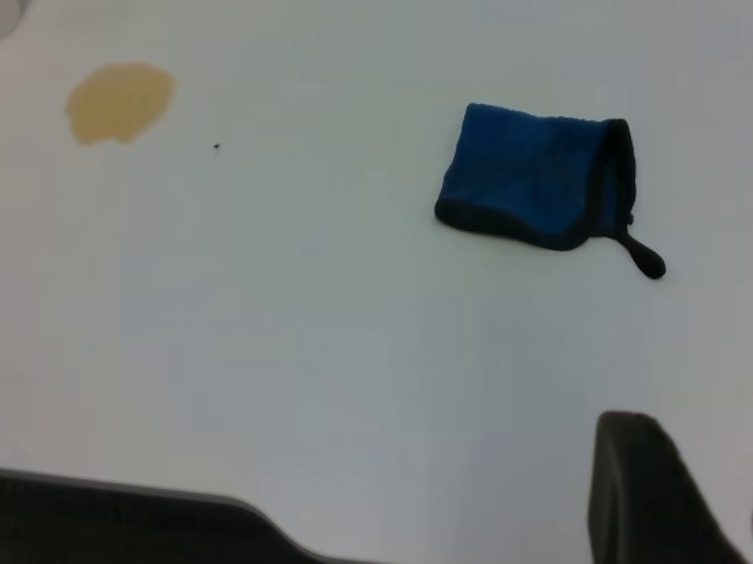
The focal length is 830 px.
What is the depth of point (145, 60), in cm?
64.4
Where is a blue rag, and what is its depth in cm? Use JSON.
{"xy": [542, 181], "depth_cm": 57.2}
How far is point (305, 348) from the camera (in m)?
0.515
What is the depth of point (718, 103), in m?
0.620
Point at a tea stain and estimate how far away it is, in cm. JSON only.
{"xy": [119, 99], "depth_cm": 62.3}
